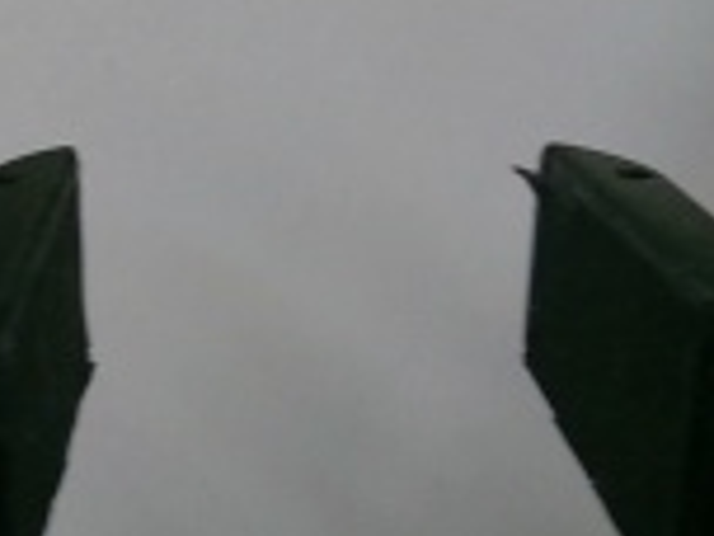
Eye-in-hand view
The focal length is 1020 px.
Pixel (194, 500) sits 18.5 centimetres from the camera.
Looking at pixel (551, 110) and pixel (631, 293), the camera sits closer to pixel (631, 293).
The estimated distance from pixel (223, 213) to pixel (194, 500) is 5.8 centimetres.
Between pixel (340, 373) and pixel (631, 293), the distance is 11.4 centimetres.
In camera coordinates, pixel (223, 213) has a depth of 21.1 centimetres.
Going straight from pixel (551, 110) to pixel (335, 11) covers 5.4 centimetres.
